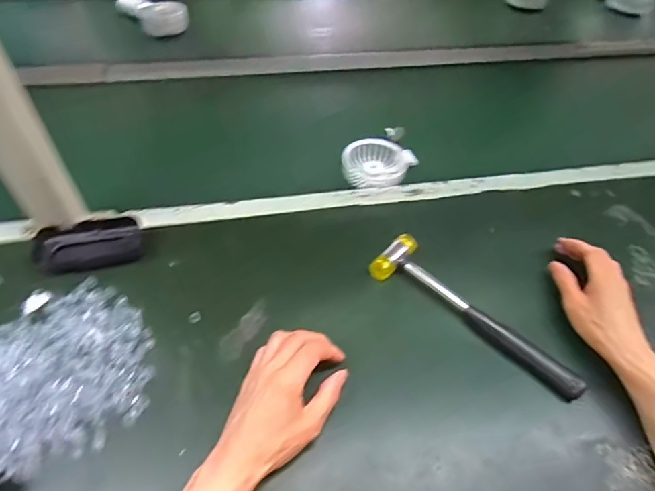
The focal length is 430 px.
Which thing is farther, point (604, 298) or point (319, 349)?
point (604, 298)

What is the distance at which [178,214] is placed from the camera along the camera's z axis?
547 mm

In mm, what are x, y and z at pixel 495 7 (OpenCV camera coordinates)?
(453, -642, 1168)

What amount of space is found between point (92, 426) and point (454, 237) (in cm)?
50.7

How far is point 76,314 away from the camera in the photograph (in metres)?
0.441

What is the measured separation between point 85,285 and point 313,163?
0.911m

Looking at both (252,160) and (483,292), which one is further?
(252,160)

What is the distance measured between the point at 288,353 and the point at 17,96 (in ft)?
1.131

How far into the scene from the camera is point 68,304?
1.471ft

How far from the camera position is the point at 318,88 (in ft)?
3.899

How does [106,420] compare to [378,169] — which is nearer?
[106,420]

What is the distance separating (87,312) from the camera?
0.443m

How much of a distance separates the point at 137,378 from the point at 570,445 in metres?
0.408

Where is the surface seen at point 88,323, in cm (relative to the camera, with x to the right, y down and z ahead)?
(-23.9, 7.8, 43.5)

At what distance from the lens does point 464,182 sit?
603mm

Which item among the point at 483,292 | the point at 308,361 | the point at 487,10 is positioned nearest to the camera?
the point at 308,361

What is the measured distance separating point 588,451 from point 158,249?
0.483 m

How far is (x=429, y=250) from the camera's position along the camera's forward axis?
26.66 inches

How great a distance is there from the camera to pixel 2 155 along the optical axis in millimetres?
424

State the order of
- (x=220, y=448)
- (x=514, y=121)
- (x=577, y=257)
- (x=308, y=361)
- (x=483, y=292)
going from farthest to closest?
(x=514, y=121) > (x=483, y=292) > (x=577, y=257) > (x=308, y=361) > (x=220, y=448)

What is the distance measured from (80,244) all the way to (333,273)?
38.2 cm

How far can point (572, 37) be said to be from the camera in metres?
1.321

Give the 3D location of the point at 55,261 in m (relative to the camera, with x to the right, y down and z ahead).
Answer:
(-0.299, 0.018, 0.476)
